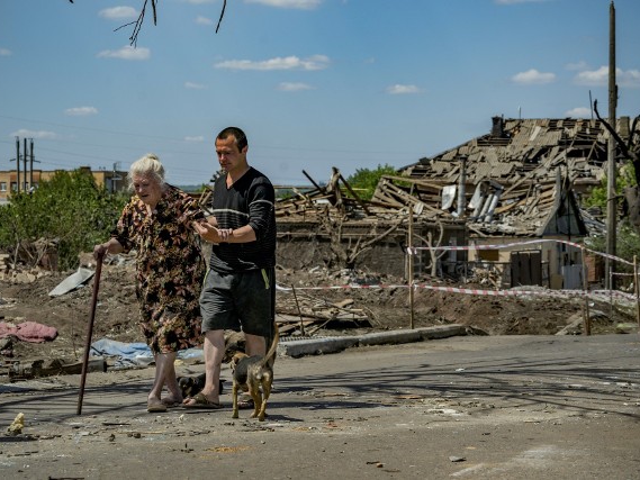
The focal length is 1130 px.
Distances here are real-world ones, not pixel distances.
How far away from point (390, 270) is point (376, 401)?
77.0 feet

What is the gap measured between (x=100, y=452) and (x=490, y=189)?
39.6m

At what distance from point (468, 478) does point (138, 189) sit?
12.2ft

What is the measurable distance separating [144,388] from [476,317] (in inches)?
530

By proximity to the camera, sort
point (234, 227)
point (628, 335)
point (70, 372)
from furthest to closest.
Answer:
point (628, 335) > point (70, 372) > point (234, 227)

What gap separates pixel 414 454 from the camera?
20.5ft

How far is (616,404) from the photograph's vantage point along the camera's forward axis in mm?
8431

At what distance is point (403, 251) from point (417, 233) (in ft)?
3.95

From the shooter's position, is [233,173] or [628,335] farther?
[628,335]

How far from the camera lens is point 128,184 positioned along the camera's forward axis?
8463 millimetres

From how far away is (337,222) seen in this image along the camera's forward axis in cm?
3206

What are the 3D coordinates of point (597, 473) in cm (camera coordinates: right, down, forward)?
(140, 118, 565)

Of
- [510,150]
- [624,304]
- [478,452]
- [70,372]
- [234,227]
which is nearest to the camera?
[478,452]

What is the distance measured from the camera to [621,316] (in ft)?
78.3

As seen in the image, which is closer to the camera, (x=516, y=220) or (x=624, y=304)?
(x=624, y=304)

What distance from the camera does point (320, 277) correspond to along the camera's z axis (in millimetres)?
27563

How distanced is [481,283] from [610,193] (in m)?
5.01

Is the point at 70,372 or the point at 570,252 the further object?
the point at 570,252

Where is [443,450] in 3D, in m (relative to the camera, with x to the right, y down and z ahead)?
(0.70, 1.19, 6.39)

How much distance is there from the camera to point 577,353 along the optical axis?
43.3ft

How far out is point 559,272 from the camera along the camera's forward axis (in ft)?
141

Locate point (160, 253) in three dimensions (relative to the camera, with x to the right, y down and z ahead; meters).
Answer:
(-1.19, 0.10, 8.39)

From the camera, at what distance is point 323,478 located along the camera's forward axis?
5621 millimetres
